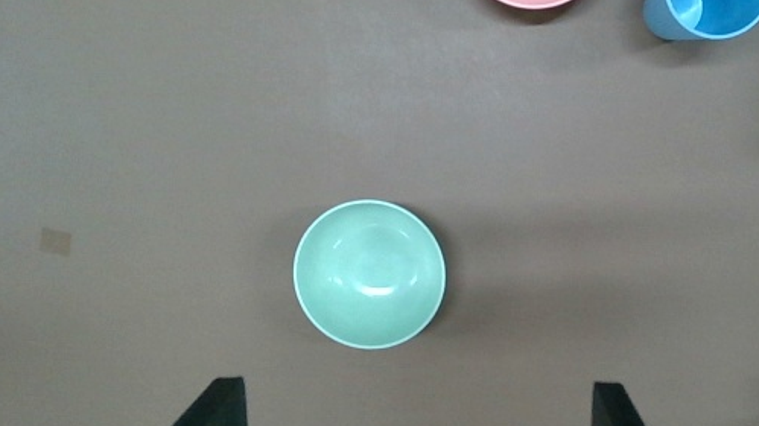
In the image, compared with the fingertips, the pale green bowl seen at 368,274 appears higher.
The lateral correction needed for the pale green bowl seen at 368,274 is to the left.
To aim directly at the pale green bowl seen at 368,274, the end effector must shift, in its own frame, down.
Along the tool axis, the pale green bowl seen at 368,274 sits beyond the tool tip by 40 centimetres.
